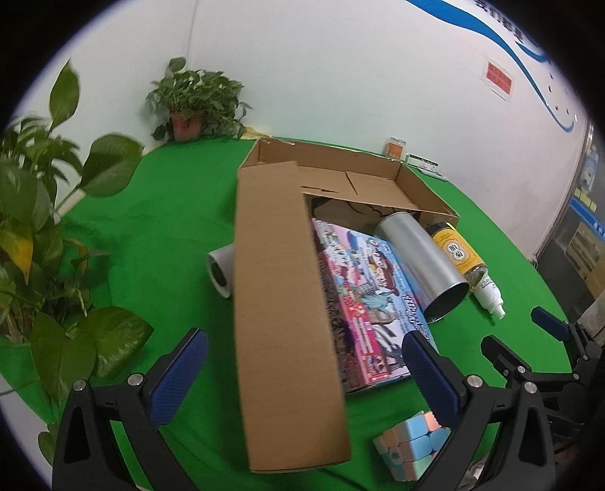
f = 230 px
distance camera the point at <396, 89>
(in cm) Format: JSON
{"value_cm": 79.0}
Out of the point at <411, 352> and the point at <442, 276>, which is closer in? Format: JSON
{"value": "point at <411, 352>"}
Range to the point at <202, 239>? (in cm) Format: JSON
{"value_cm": 32.8}
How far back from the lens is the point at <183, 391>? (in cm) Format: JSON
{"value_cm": 7.5}
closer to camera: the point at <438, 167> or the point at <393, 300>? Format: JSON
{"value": "point at <393, 300>"}
